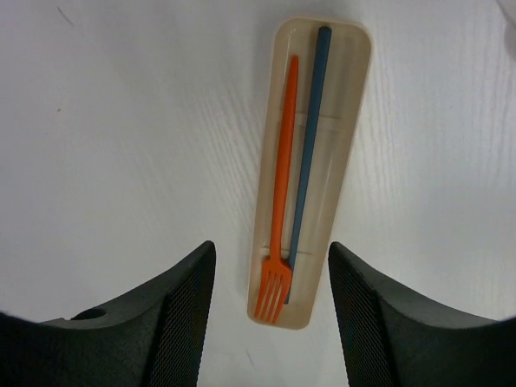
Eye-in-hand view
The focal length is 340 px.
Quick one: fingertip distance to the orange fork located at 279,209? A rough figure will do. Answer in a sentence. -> From the fingertips, the distance to the orange fork located at 279,209 comes to 7 cm.
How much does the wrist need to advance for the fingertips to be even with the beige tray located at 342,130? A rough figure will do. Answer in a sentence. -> Measured along the approach axis, the fingertips are short of the beige tray located at 342,130 by 8 cm.
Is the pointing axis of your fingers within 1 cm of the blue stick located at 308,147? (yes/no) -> no
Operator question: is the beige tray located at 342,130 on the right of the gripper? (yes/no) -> yes
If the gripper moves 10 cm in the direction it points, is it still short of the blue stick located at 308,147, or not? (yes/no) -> no
